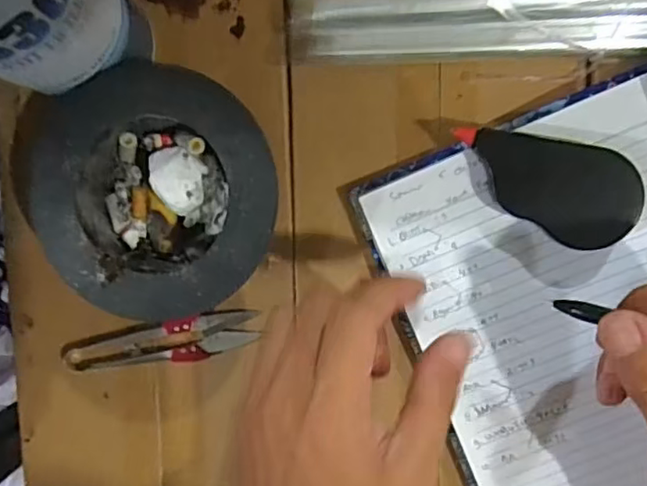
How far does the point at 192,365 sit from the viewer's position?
0.333 metres

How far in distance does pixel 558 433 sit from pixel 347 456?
13.2cm

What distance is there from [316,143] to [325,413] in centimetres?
14.5

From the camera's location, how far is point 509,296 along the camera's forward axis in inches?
12.15

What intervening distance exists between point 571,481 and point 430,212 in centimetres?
15.4

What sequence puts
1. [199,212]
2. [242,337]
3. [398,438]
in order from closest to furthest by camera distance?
[398,438] < [199,212] < [242,337]

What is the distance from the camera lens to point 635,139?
0.965 feet

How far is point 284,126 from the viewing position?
323mm

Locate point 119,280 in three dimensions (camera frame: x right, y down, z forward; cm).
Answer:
(-9.1, 1.7, 27.7)

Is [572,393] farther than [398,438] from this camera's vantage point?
Yes

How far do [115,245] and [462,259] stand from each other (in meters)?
0.165

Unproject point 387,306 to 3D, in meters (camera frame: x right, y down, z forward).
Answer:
(0.026, 0.026, 0.255)

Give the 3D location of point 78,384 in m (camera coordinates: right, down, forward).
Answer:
(-0.133, 0.077, 0.337)

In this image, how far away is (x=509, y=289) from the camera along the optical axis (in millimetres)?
308

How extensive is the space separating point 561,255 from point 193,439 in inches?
8.43

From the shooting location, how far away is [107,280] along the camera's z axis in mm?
275

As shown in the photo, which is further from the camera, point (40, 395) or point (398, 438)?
point (40, 395)

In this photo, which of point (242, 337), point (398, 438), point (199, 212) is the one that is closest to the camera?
point (398, 438)

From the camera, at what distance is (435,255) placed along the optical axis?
30.6 centimetres

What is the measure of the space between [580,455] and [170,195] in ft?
0.781

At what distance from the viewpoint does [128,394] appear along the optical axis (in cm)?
33.9

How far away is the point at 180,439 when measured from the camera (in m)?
0.337
